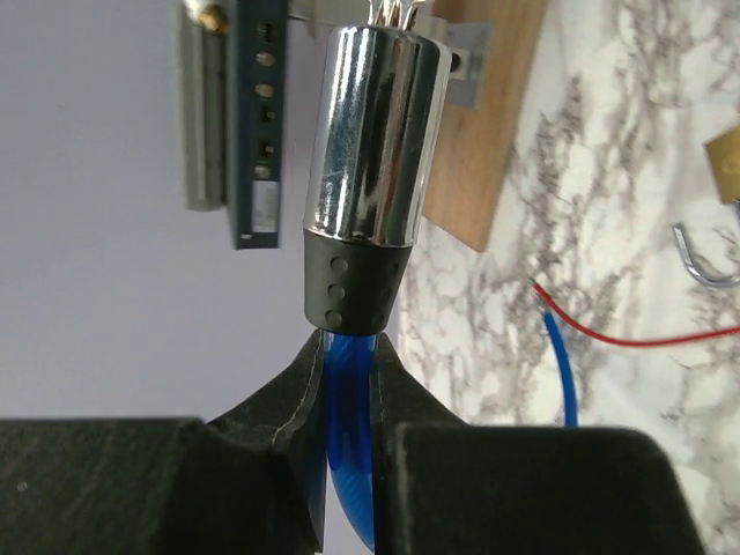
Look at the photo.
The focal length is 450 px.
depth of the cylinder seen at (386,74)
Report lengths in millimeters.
84 millimetres
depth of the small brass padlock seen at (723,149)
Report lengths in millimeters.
330 millimetres
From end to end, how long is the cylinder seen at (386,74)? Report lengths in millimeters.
62 millimetres
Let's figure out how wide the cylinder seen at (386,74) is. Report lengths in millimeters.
24 millimetres
